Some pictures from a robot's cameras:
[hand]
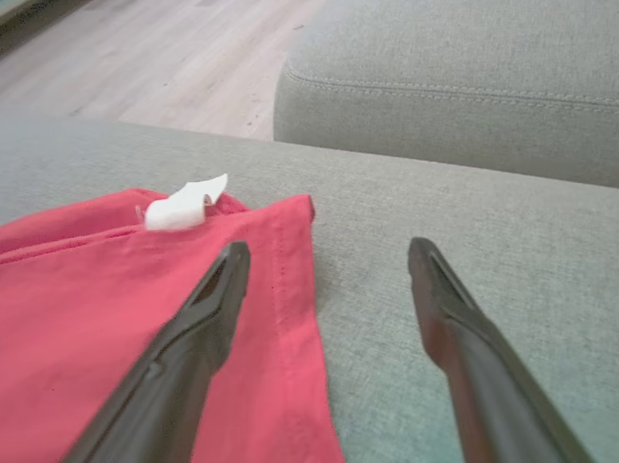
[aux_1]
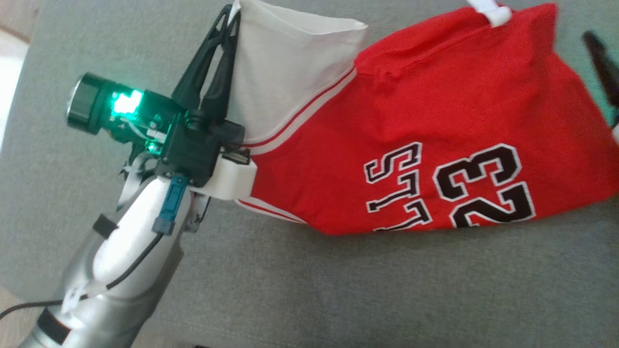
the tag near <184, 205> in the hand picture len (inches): 1.4
